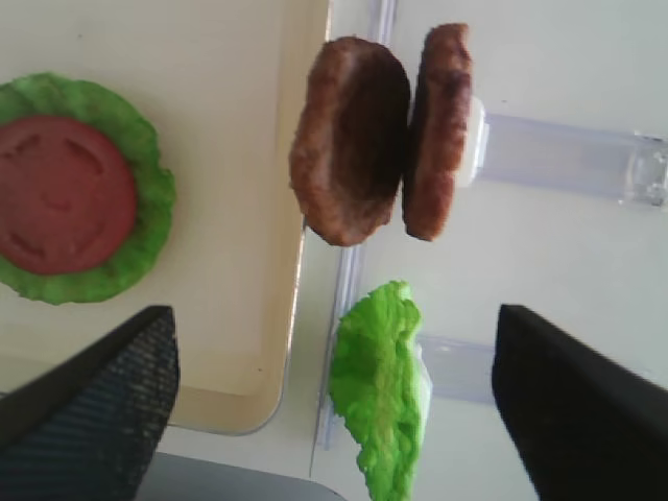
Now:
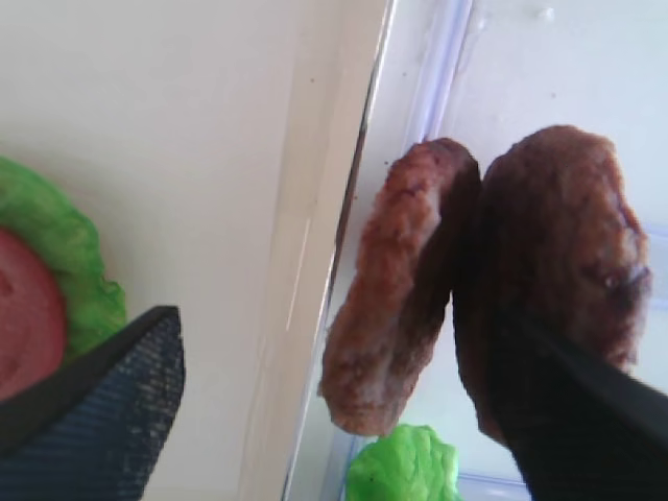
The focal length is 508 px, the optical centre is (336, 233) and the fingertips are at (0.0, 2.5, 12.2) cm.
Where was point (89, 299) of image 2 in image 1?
[151, 181]
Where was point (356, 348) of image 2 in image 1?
[307, 145]
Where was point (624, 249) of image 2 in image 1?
[452, 62]
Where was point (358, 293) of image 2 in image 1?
[306, 112]
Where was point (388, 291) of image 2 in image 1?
[323, 107]
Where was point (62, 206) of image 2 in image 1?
[133, 115]
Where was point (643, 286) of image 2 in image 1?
[463, 82]
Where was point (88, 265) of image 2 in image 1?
[150, 155]
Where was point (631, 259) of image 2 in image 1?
[457, 68]
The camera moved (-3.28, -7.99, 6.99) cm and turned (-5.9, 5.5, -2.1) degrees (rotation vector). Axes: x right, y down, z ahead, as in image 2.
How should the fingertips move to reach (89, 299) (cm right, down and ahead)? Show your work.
Match in image 1: (151, 181)
Lens distortion: small
With the camera's turn undone = (151, 181) rotated by (5.9, -5.5, 2.1) degrees = (93, 116)
Shift in y = 116 - 299 = -183 px
Pixels from centre = 116 - 233 = -117 px
Depth = (focal length * move down - pixels from centre * move ahead) / shift = (508 * (-7.99) - (-117) * 6.99) / (-183) = (-4058.92 - (-817.83)) / (-183) = -3241.09 / (-183) = 17.7 cm
Right of the camera = (x - centre x) * depth / focal length = (89 - 336) * 17.7 / 508 = -8.6 cm
Down from the camera = (y - centre y) * depth / focal length = (299 - 233) * 17.7 / 508 = 2.3 cm
From the fingertips = (right, down, depth) - fingertips = (-8.6, 2.3, 17.7) - (0.0, 2.5, 12.2) = (-8.6, -0.2, 5.5) cm
Between the fingers? no
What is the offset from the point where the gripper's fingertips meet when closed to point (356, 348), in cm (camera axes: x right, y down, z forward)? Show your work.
Match in image 1: (307, 145)
Lens distortion: small
With the camera's turn undone = (307, 145) rotated by (5.9, -5.5, 2.1) degrees = (261, 87)
Shift in y = 87 - 348 = -261 px
Pixels from centre = 87 - 233 = -146 px
Depth = (focal length * move down - pixels from centre * move ahead) / shift = (508 * (-7.99) - (-146) * 6.99) / (-261) = (-4058.92 - (-1020.54)) / (-261) = -3038.38 / (-261) = 11.6 cm
Right of the camera = (x - centre x) * depth / focal length = (356 - 336) * 11.6 / 508 = 0.5 cm
Down from the camera = (y - centre y) * depth / focal length = (348 - 233) * 11.6 / 508 = 2.6 cm
From the fingertips = (right, down, depth) - fingertips = (0.5, 2.6, 11.6) - (0.0, 2.5, 12.2) = (0.5, 0.1, -0.6) cm
Between the fingers? yes
